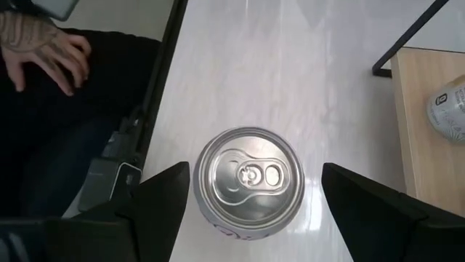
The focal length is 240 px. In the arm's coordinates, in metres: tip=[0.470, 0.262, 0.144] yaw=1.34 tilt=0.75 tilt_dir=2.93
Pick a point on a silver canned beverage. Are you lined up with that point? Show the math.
Silver canned beverage: pixel (249, 183)
Where the gripper would land if lowered vertically: (257, 176)
Error right in the picture ≈ -0.003 m
Error up in the picture ≈ -0.003 m
Picture right, in the arm's axes = (cos(yaw), sin(yaw)) = (cos(1.34), sin(1.34)) = (0.229, 0.973)
Picture up, in the arm's axes = (-sin(yaw), cos(yaw)) = (-0.973, 0.229)
Move = error right · picture right + error up · picture up = -0.003 · (0.229, 0.973) + (-0.003) · (-0.973, 0.229) = (0.002, -0.004) m
Target = tip + move = (0.470, 0.262) + (0.002, -0.004) = (0.472, 0.258) m
Length of the move = √(0.002² + (-0.004)²) = 0.004 m
Lined up (within 0.02 m)? 0.004 < 0.02, so yes
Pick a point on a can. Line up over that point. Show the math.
Can: pixel (446, 102)
Where the gripper would land if lowered vertically: (257, 176)
Error right in the picture ≈ 0.168 m
Error up in the picture ≈ 0.076 m
Picture right, in the arm's axes = (cos(yaw), sin(yaw)) = (cos(1.34), sin(1.34)) = (0.229, 0.973)
Picture up, in the arm's axes = (-sin(yaw), cos(yaw)) = (-0.973, 0.229)
Move = error right · picture right + error up · picture up = 0.168 · (0.229, 0.973) + 0.076 · (-0.973, 0.229) = (-0.035, 0.181) m
Target = tip + move = (0.470, 0.262) + (-0.035, 0.181) = (0.435, 0.443) m
Length of the move = √((-0.035)² + 0.181²) = 0.184 m
Already lined up (within 0.02 m)? 0.184 ≥ 0.02, so no
